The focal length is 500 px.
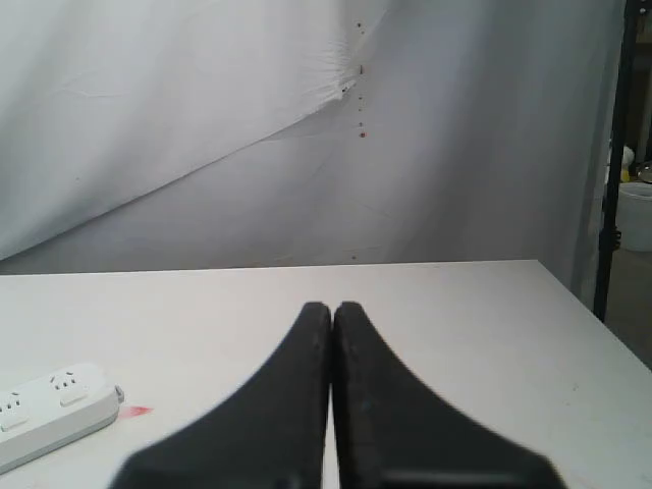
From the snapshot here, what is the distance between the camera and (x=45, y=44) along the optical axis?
0.715m

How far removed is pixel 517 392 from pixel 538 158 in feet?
1.337

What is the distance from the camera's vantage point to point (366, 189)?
30.90 inches

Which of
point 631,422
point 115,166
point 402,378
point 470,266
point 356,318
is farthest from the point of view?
point 115,166

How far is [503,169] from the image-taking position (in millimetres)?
747

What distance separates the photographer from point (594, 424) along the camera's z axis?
40.1 cm

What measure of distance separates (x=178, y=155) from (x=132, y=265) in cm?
22.7

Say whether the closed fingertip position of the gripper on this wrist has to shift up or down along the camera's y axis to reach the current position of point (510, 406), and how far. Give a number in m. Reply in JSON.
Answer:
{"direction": "down", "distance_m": 0.119}

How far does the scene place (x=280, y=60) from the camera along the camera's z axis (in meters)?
0.706

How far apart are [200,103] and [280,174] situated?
159mm

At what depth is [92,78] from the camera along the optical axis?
2.417ft

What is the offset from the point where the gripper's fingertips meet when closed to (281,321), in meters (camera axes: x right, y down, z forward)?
(-0.050, 0.076, 0.446)

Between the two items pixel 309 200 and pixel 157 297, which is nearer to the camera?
pixel 157 297

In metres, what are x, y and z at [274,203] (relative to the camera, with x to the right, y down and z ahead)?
(-0.082, -0.034, 0.816)

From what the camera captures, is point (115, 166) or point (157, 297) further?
point (115, 166)

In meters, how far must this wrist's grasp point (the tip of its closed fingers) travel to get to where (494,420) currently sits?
0.342

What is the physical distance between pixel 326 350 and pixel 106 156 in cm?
78.6

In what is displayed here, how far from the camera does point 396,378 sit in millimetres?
82

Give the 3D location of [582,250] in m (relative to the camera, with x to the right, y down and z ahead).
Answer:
(0.392, 0.039, 0.771)

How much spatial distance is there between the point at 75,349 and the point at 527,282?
1.744 feet

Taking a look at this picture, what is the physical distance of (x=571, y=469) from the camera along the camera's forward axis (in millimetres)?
359

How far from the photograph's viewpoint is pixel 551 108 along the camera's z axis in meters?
0.706

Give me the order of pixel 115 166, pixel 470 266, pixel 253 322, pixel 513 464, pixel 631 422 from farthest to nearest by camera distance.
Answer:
pixel 115 166, pixel 470 266, pixel 253 322, pixel 631 422, pixel 513 464

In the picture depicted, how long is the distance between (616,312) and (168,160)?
78.5cm

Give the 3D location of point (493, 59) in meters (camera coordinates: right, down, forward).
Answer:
(0.229, -0.223, 0.686)

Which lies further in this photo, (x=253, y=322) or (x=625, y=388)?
(x=253, y=322)

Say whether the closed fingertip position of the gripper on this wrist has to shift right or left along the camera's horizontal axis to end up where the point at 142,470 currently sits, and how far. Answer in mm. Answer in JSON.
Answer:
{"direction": "left", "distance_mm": 20}
